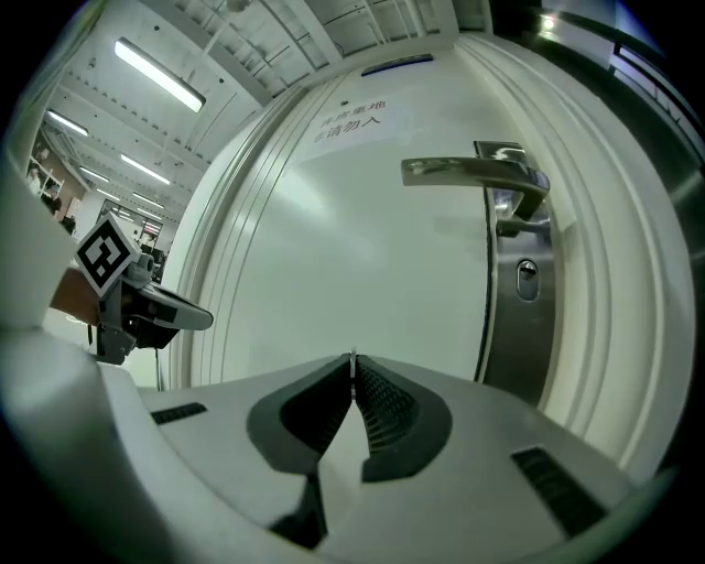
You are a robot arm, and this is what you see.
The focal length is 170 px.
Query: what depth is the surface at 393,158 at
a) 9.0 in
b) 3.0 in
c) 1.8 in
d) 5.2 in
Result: a) 9.0 in
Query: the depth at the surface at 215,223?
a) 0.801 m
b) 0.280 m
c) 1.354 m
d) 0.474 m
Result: d) 0.474 m
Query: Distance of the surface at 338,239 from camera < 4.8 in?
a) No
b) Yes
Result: a) No
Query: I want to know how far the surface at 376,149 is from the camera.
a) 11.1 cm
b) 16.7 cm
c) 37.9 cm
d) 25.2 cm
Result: d) 25.2 cm
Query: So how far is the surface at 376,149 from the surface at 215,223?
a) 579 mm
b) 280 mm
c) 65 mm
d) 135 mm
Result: a) 579 mm
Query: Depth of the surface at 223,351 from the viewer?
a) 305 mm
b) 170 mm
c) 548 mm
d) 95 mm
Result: a) 305 mm
